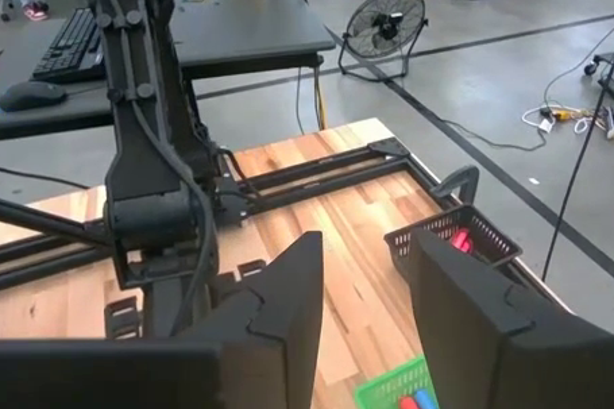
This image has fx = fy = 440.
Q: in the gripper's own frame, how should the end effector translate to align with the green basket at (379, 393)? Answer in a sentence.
The offset is 45 mm to the right and 322 mm down.
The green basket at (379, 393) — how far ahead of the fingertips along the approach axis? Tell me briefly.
Approx. 251 mm.
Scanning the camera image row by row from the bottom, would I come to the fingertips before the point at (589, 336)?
No.
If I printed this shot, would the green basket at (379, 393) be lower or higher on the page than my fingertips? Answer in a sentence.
In the shot, the green basket at (379, 393) appears lower than the fingertips.
